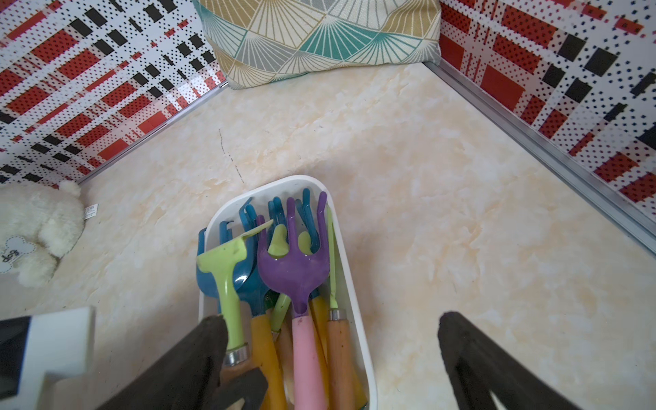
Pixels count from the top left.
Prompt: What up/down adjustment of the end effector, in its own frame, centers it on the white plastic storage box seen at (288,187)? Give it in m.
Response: down by 0.022

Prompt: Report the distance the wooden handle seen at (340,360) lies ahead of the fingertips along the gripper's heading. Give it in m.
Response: 0.061

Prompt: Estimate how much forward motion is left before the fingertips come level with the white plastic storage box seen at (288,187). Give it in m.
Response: 0.196

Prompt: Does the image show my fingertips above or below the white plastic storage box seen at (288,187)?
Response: below

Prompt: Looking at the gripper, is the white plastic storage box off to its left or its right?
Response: left

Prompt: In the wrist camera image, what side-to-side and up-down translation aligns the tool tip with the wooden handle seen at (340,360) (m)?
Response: right by 0.008 and down by 0.121

